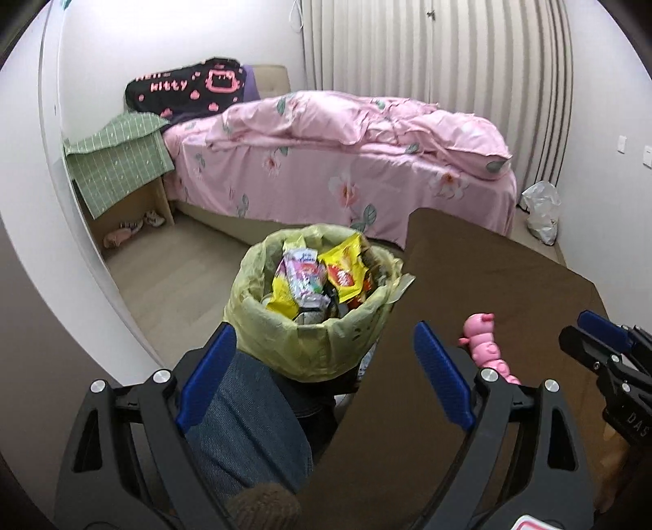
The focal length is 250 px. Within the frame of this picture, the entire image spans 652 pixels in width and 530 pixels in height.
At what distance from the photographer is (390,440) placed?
6.75 inches

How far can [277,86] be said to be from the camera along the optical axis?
6.594 ft

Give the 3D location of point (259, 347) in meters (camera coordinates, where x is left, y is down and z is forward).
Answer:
(0.087, 0.118, 0.319)

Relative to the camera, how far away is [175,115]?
130.4 centimetres

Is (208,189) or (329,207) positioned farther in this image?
(208,189)

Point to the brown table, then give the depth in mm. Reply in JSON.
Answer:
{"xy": [489, 305], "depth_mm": 299}

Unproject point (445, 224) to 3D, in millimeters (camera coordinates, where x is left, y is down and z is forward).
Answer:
(-246, -74, 463)

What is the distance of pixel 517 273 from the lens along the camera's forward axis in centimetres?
36.0

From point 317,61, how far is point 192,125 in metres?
1.797

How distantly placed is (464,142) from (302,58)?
2.699m

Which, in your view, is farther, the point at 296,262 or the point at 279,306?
the point at 296,262

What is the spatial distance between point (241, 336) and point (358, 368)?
17.2cm

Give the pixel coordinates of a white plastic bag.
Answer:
(541, 212)

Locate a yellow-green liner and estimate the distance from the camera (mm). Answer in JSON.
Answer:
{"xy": [309, 342], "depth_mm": 297}

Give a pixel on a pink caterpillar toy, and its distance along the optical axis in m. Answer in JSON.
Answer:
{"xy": [487, 350], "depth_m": 0.215}

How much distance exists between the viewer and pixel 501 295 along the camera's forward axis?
0.316m

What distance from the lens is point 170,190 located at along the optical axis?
1426 mm

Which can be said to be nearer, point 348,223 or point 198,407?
point 198,407

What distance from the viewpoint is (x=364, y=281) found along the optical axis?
0.361 m

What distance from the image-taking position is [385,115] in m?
0.773

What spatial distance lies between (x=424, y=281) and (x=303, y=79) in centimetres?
291.9

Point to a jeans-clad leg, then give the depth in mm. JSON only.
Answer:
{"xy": [244, 416], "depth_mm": 213}
